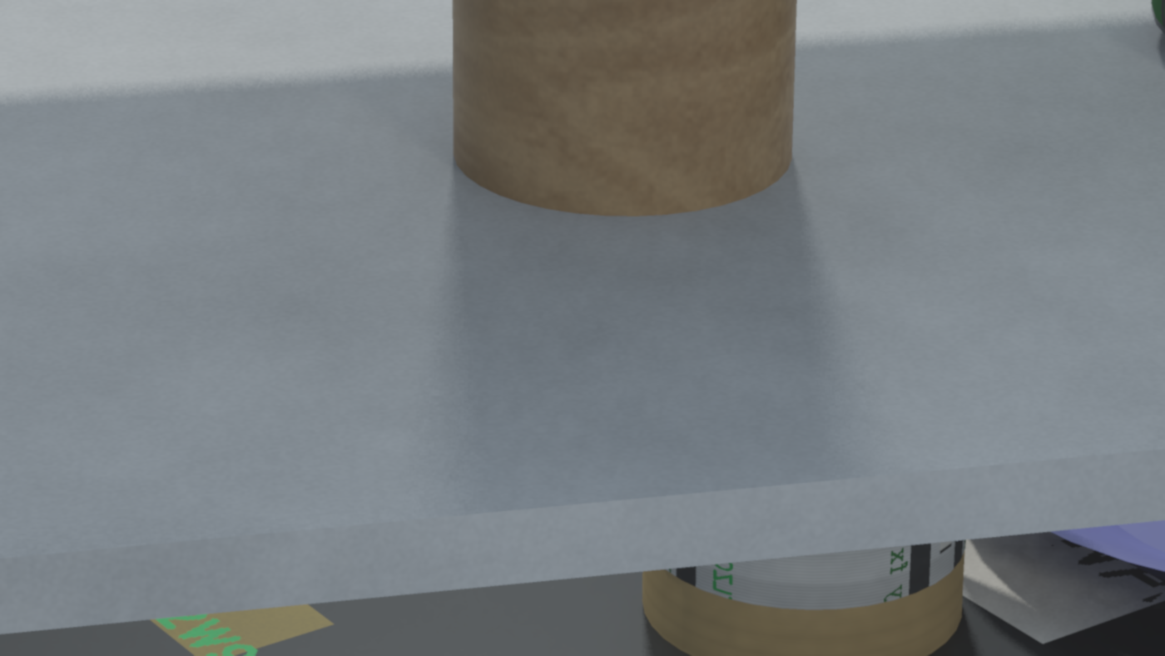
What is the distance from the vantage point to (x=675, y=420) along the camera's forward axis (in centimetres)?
47.8

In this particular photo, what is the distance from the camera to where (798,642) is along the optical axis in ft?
2.46

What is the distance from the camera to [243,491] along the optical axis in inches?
18.12

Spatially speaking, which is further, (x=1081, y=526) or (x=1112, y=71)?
(x=1112, y=71)

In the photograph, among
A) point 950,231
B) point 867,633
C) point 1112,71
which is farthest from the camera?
point 867,633

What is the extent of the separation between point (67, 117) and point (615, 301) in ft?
0.33

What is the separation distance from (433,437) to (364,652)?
0.29 metres

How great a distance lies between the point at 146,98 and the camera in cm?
57.5

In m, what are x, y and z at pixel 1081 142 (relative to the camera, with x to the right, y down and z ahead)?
(0.070, -0.026, 0.562)

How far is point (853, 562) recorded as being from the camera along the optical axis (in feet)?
2.44

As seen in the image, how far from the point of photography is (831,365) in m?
0.49

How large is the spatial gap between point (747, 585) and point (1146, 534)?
9.8 cm

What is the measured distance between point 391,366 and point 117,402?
3.4 cm

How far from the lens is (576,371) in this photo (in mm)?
491

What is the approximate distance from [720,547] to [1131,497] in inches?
1.98

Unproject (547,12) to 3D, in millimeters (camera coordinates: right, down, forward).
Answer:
(-5, -41, 527)

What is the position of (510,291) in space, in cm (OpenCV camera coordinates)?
(-0.9, -0.5, 51.3)

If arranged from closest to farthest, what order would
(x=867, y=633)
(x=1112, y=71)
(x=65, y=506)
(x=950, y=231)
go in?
(x=65, y=506), (x=950, y=231), (x=1112, y=71), (x=867, y=633)

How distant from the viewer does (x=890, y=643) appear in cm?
75.4

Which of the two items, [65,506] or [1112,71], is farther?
[1112,71]

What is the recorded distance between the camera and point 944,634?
0.77 meters

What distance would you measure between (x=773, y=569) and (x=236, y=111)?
207 millimetres

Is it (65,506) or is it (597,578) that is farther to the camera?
(597,578)
